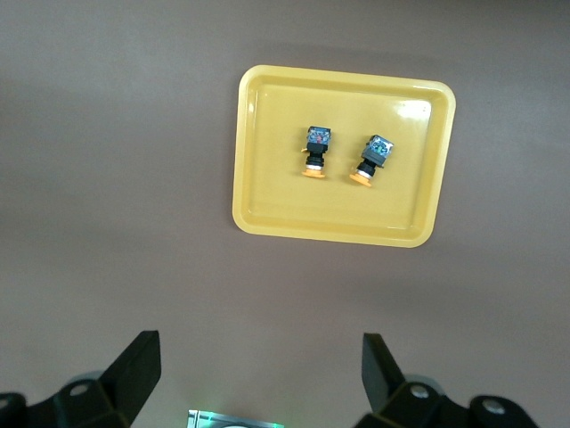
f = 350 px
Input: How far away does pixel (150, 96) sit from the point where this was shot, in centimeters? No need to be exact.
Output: 56
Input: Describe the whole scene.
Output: A yellow tray with rounded corners sits on a plain grey surface, holding two small objects coloured blue, black and orange. Two black gripper fingers reach in from the bottom corners, and part of a shiny light-blue and green item shows at the bottom edge between them.
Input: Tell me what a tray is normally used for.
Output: A tray is normally used for holding or carrying items.
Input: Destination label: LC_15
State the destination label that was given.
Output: The destination label is LC_15.
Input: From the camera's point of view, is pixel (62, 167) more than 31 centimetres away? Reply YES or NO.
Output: YES.
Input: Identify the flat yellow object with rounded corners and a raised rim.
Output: It is a yellow tray.
